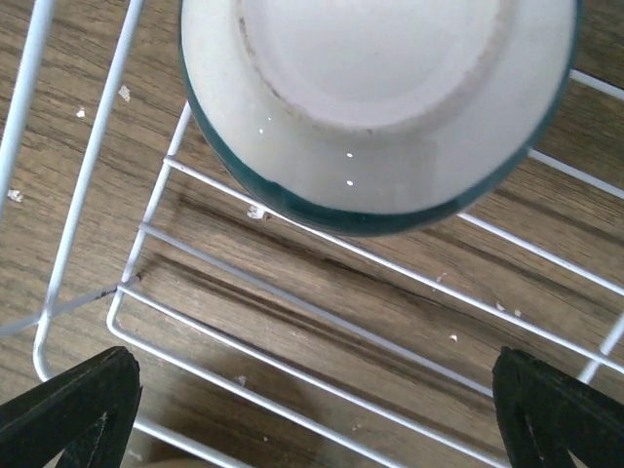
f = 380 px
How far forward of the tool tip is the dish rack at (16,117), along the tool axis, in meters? 0.022 m
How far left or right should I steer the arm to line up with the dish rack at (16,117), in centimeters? 7.3 cm left
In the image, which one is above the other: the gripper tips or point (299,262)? point (299,262)
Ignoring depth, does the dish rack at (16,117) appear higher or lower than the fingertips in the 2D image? higher
